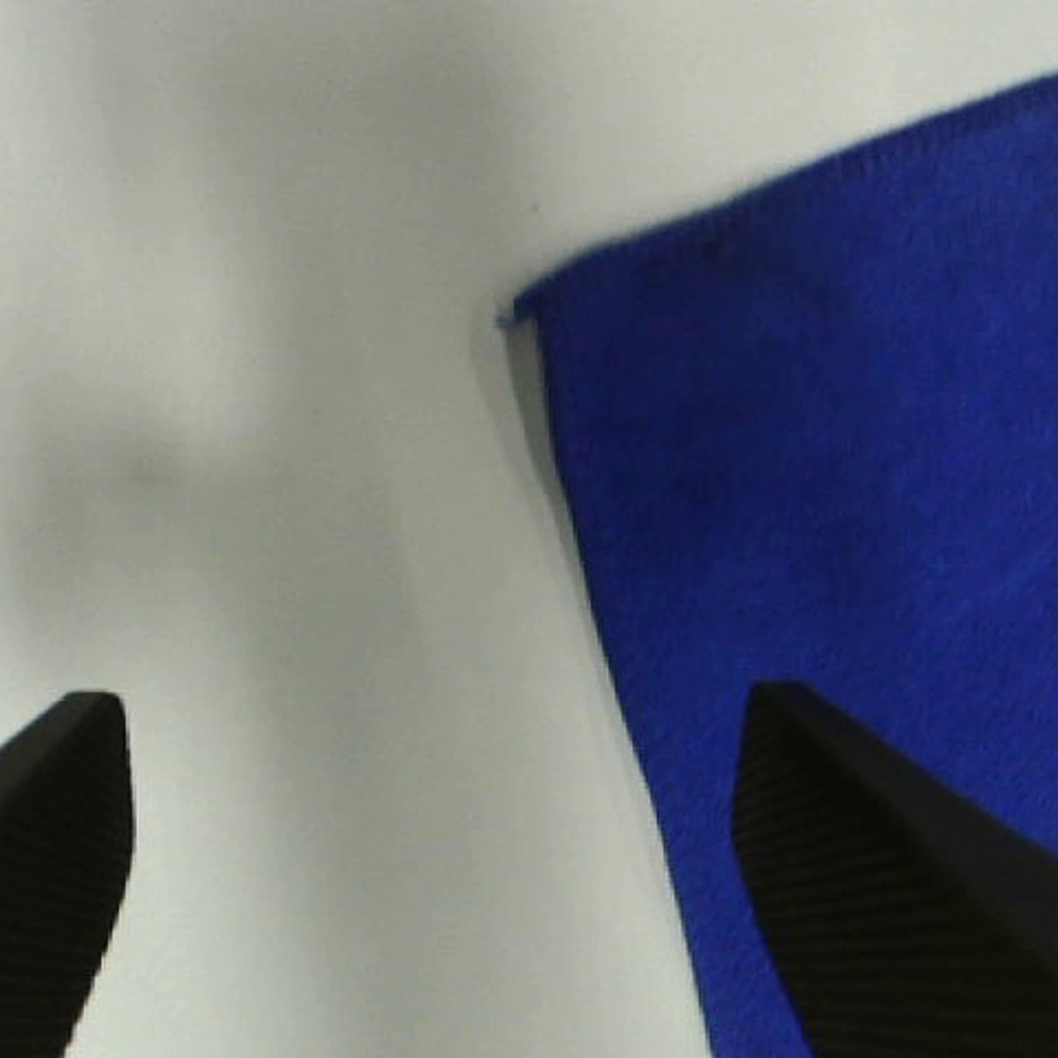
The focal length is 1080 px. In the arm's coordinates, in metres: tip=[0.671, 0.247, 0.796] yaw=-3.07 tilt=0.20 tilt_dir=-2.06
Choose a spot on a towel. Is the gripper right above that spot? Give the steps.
Towel: at (878, 488)
Going straight down, the gripper lands at: (383, 587)
Offset right in the image: about 0.087 m
Offset up in the image: about 0.017 m
Image right, in the arm's axes = (cos(yaw), sin(yaw)) = (cos(-3.07), sin(-3.07)) = (-0.997, -0.072)
Image up, in the arm's axes = (-sin(yaw), cos(yaw)) = (0.072, -0.997)
Move = offset right * image right + offset up * image up = 0.087 * (-0.997, -0.072) + 0.017 * (0.072, -0.997) = (-0.086, -0.023) m
Goal = tip + move = (0.671, 0.247) + (-0.086, -0.023) = (0.585, 0.224) m
Length of the move = sqrt((-0.086)^2 + (-0.023)^2) = 0.089 m
Lined up (within 0.02 m)? 0.089 >= 0.02, so no
